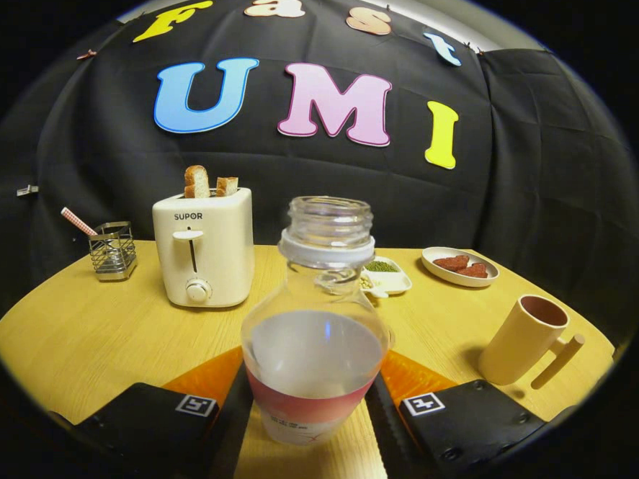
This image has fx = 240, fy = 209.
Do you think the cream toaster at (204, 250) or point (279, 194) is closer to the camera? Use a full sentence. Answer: The cream toaster at (204, 250) and point (279, 194) differ in depth, and the closer of them is the cream toaster at (204, 250).
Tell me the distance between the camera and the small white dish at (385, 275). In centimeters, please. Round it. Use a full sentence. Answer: The z-distance from the camera to the small white dish at (385, 275) is 41 cm.
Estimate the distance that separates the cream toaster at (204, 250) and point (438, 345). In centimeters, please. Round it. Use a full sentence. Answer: Measured in 3D, the distance from the cream toaster at (204, 250) to point (438, 345) is 30 cm.
